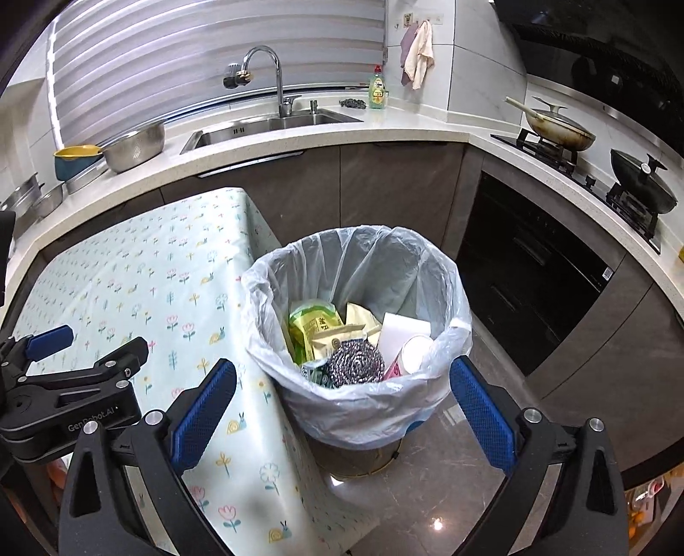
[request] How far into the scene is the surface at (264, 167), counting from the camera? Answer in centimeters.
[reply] Somewhere near 62.8 cm.
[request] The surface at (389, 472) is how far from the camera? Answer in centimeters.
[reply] It's roughly 73.5 cm from the lens.
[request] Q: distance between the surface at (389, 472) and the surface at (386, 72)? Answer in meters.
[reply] Straight line: 1.758 m.
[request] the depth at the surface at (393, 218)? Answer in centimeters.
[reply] 93.8 cm from the camera.
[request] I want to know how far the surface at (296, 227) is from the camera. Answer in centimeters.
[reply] Maybe 80.1 cm.
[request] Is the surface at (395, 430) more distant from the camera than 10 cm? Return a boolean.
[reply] true
